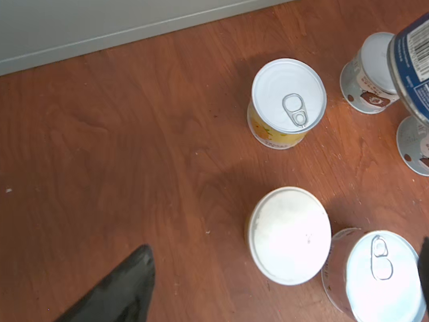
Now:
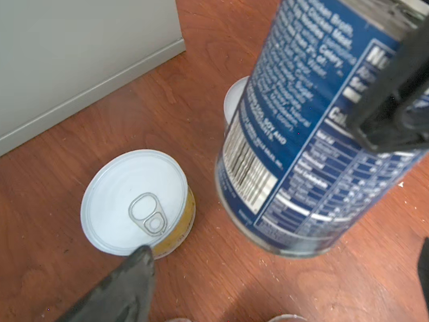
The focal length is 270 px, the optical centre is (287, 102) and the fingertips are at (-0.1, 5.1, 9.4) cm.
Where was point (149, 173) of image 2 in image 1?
[300, 80]
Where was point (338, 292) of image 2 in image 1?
[405, 232]
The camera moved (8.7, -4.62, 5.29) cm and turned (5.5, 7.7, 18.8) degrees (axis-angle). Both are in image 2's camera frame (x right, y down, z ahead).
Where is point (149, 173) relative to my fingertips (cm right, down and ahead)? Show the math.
Match in image 1: (300, 80)
Lens distortion: small
With the camera's turn undone = (300, 80) rotated by (-5.5, -7.7, -18.8) degrees = (261, 108)
Parallax in x = 261 - 149 = 112 px
Pixels from centre = 261 - 287 = -26 px
Depth = (focal length × move right - pixels from centre × move ahead) / parallax = (270 × 8.7 - (-26) × 5.29) / 112 = (2349 - (-137.54)) / 112 = 2486.54 / 112 = 22.2 cm
Right of the camera ≈ -11.4 cm
Down from the camera ≈ 5.4 cm
Offset = (right, down, depth) - fingertips = (-11.4, 5.4, 22.2) - (-0.1, 5.1, 9.4) = (-11.3, 0.3, 12.8) cm
Is that point where the fingertips would close? no
